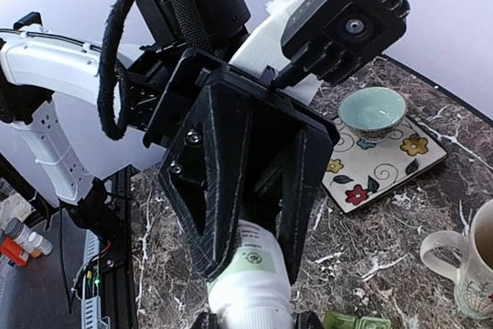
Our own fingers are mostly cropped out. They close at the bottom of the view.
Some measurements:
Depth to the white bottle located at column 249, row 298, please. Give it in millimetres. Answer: about 91 mm
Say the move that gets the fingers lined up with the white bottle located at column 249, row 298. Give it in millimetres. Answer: left by 2 mm / up by 11 mm
